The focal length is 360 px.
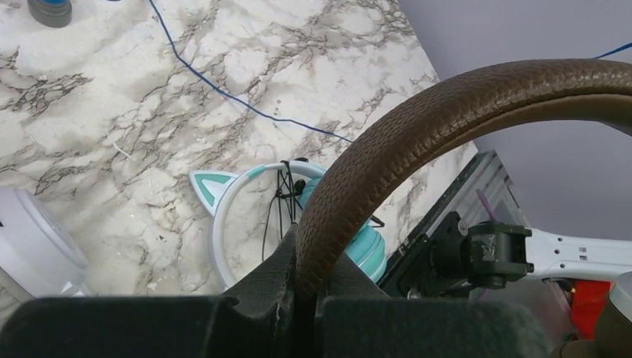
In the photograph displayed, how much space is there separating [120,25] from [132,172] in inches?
6.31

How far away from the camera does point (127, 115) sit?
14.68 inches

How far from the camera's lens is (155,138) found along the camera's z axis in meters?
0.38

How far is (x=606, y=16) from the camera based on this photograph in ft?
1.73

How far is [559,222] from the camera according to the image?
737 millimetres

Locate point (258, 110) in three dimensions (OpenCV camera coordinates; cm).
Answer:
(-7.3, -8.6, 45.9)

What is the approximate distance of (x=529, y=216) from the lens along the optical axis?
2.543 ft

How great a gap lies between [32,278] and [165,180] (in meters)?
0.16

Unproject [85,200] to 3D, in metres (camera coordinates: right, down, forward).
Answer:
(-0.211, 0.020, 0.335)

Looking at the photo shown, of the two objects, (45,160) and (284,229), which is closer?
(45,160)

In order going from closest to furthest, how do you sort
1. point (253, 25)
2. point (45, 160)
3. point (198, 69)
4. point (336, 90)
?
point (45, 160) → point (198, 69) → point (253, 25) → point (336, 90)

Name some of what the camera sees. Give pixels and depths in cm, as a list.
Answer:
- headband (475,91): 7.6 cm

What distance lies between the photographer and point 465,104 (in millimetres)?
75

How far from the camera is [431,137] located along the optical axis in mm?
76

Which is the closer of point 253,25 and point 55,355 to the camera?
point 55,355

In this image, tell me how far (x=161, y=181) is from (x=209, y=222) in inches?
2.52

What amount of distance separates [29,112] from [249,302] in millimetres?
361

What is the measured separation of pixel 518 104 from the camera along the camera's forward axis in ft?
0.24
